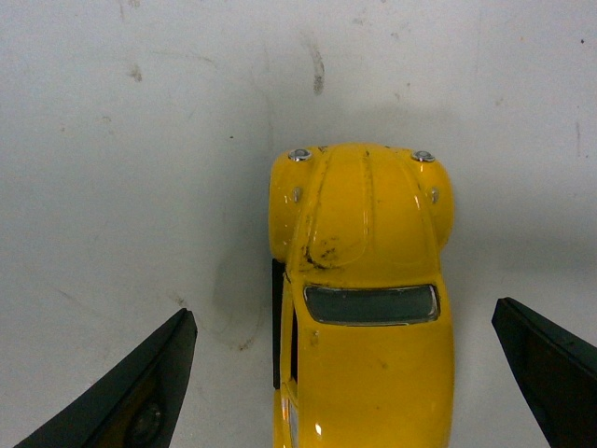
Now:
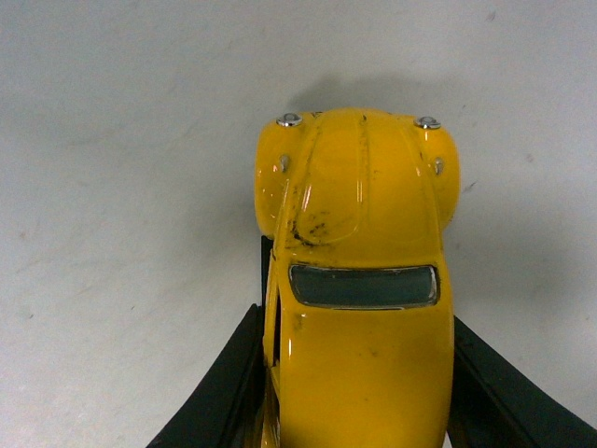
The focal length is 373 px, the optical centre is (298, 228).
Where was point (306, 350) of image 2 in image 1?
moved
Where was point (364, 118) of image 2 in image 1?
moved
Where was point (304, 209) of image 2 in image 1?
moved
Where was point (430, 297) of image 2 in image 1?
on the gripper
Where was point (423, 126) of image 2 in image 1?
moved
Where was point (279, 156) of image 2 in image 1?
moved
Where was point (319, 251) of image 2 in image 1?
moved
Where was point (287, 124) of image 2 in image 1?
moved
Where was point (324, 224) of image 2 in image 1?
moved
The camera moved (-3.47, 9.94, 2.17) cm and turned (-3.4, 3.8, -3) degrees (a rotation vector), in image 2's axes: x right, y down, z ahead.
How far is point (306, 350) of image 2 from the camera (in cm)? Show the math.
In image 1: it moved, so can't triangulate
Depth by eye ≈ 6.7 cm
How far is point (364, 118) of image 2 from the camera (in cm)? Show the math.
In image 1: it moved, so can't triangulate
Depth by eye ≈ 8.1 cm
